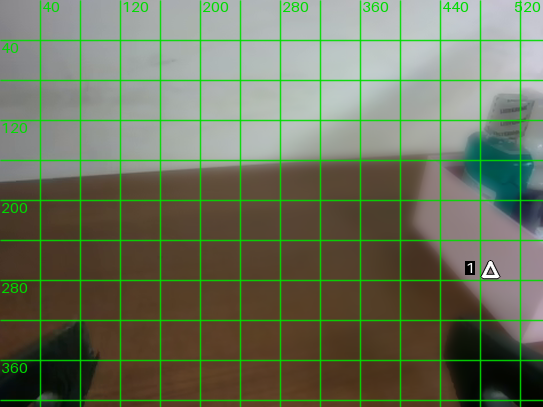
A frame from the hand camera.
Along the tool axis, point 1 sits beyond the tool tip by 0.205 m.
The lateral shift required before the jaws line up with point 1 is 0.196 m right.
